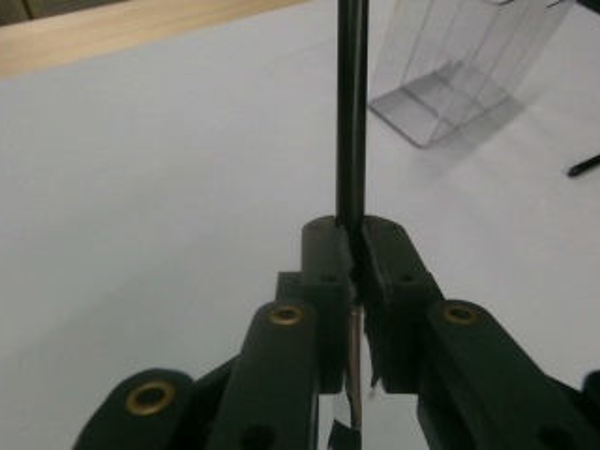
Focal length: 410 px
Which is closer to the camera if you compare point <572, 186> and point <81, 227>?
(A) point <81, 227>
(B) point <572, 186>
(A) point <81, 227>

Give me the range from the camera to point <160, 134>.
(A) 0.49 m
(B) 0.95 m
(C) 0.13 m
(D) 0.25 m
(D) 0.25 m

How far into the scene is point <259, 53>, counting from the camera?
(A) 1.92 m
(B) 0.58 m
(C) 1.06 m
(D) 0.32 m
(D) 0.32 m

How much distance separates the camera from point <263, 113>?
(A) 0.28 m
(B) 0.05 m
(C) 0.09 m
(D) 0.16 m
(A) 0.28 m

